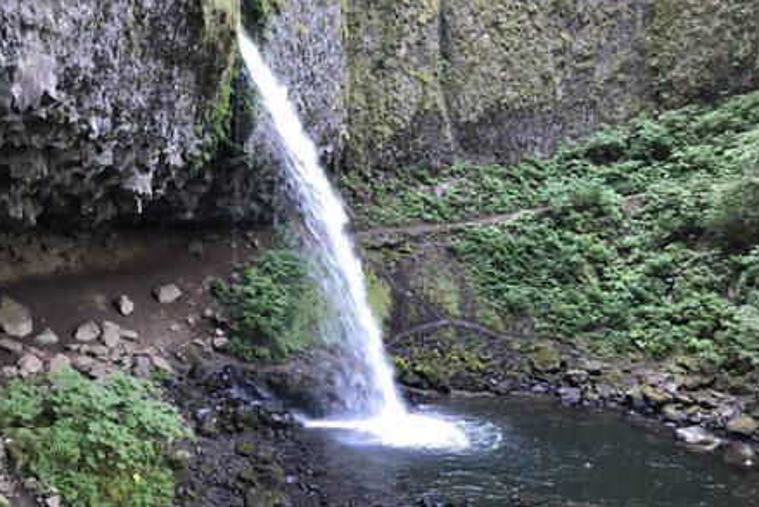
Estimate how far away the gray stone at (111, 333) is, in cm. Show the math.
Edges: (110, 321), (110, 349)
Actual size ≈ 39.5 cm
Apparent size = 349 - 321 = 28 px
Focal length ≈ 710 px
Depth = focal length * actual size / apparent size = 710 * 39.5 / 28 = 1001.6 cm
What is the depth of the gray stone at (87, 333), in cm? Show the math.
Edges: (74, 332), (101, 332)
Actual size ≈ 38.3 cm
Apparent size = 101 - 74 = 27 px
Depth = focal length * actual size / apparent size = 710 * 38.3 / 27 = 1007.1 cm
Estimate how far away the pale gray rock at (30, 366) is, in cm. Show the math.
Edges: (16, 364), (43, 364)
Actual size ≈ 33.4 cm
Apparent size = 43 - 16 = 27 px
Depth = focal length * actual size / apparent size = 710 * 33.4 / 27 = 878.3 cm
